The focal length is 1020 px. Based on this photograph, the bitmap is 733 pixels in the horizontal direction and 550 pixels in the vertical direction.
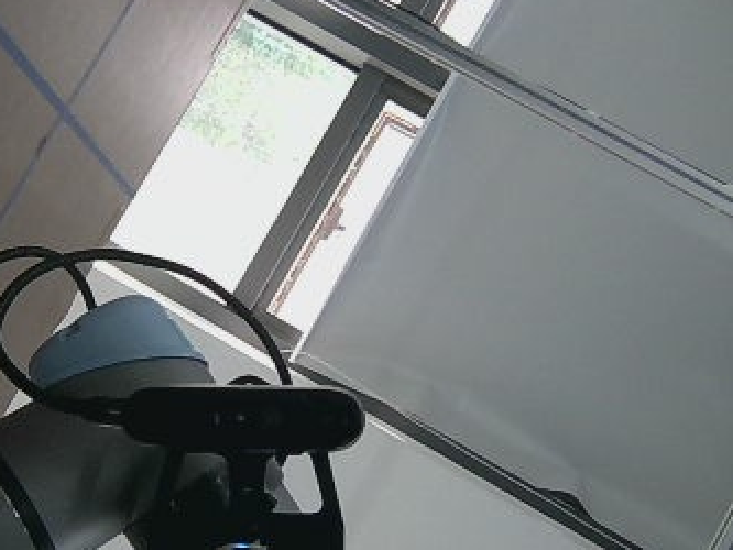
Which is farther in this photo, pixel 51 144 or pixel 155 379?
pixel 51 144

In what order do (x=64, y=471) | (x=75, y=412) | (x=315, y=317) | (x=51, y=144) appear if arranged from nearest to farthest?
(x=75, y=412), (x=64, y=471), (x=51, y=144), (x=315, y=317)

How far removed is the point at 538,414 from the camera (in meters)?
2.658

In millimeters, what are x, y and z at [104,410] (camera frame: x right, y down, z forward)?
(-103, 53, 394)

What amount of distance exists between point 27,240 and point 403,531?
67.06 inches

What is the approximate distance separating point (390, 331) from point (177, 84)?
4.796 ft

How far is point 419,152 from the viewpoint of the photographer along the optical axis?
2721 millimetres

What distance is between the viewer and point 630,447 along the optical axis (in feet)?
8.707

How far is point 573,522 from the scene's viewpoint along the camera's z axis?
8.544 feet

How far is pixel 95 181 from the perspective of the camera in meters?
1.185

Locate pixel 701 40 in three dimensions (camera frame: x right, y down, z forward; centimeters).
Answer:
(88.2, -62.1, 282.6)

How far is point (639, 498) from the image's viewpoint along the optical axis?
8.661 feet

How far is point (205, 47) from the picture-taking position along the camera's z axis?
4.364 feet

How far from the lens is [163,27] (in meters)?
1.133

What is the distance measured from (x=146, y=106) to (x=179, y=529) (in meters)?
0.893

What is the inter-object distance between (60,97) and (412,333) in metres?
1.791

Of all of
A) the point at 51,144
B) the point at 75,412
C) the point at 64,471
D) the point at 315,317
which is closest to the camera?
the point at 75,412

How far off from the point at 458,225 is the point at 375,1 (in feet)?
4.382

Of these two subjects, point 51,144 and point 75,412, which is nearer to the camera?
point 75,412

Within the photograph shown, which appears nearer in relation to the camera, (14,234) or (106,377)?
(106,377)

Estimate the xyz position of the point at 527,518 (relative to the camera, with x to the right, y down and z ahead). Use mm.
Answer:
(399, 608, 2577)

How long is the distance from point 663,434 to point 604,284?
0.407 meters

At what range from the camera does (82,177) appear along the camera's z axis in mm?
1139
